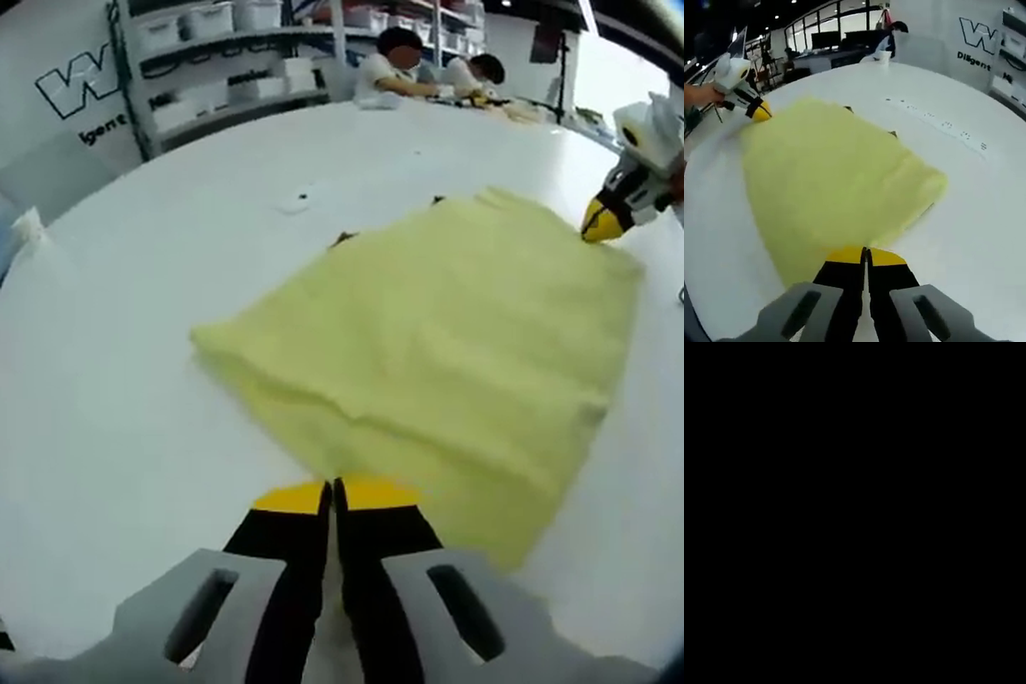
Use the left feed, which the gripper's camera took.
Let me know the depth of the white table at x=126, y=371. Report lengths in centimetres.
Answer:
Approximately 16.6 cm.
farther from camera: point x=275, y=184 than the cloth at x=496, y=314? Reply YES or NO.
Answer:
YES.
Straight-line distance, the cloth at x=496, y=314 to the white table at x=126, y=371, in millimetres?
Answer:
Approximately 248 mm.
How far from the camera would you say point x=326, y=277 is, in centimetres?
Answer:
Approximately 20.2 cm.
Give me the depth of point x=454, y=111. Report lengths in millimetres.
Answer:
Approximately 739 mm.
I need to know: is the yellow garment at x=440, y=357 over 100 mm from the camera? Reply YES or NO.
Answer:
YES.
